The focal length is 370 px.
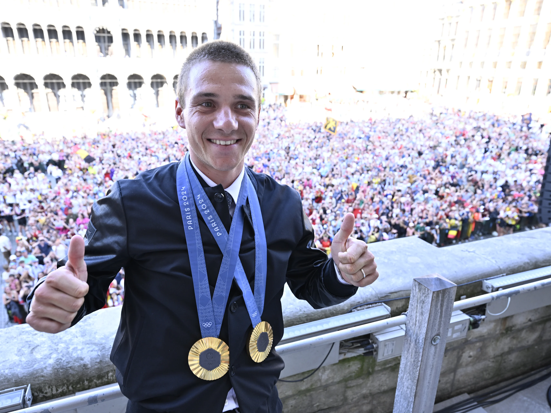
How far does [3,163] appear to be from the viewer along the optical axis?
44.4ft

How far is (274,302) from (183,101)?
792mm

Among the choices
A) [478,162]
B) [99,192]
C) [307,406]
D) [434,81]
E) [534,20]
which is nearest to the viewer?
[307,406]

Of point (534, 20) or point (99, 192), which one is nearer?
point (99, 192)

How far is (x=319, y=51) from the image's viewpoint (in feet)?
146

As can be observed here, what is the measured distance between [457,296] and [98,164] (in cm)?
1386

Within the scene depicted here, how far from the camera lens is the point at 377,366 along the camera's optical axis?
7.68ft

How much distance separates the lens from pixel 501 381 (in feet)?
9.43

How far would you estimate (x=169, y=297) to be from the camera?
1.13 m

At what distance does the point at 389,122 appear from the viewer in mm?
23226

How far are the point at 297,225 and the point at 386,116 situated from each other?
3509 centimetres

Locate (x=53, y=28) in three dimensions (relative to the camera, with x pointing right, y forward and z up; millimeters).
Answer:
(-19339, 31557, 15536)

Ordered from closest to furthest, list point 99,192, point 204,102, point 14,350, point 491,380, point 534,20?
point 204,102
point 14,350
point 491,380
point 99,192
point 534,20

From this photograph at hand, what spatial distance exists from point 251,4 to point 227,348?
1677 inches

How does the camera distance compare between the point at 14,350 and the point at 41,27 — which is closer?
the point at 14,350

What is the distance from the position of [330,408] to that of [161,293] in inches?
66.3

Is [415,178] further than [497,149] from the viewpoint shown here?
No

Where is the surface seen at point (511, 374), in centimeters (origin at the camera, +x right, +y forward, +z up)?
(184, 291, -131)

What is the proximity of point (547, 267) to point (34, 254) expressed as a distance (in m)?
7.76

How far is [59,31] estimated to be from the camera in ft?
102

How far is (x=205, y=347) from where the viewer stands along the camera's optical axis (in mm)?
1146

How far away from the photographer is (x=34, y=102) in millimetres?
32387

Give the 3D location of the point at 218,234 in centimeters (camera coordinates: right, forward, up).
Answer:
(-19, 120, -9)
